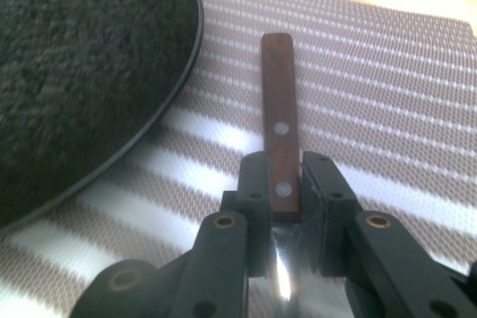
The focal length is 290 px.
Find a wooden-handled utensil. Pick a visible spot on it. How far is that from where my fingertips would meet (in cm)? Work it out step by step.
Where the fingertips would meet: pixel (280, 175), depth ≈ 11.2 cm
Wooden-handled utensil: pixel (278, 113), depth ≈ 10.2 cm
Ahead = object depth − fingertip depth = 10.2 − 11.2 = -1.0 cm
Right of the fingertips ≈ -0.1 cm
Down from the fingertips ≈ -2.3 cm
Distance = √(ahead² + right² + down²) = √((-1.0)² + (-0.1)² + (-2.3)²) = 2.5 cm
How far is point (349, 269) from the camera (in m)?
0.072
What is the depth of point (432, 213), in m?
0.105
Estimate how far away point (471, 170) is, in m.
0.113
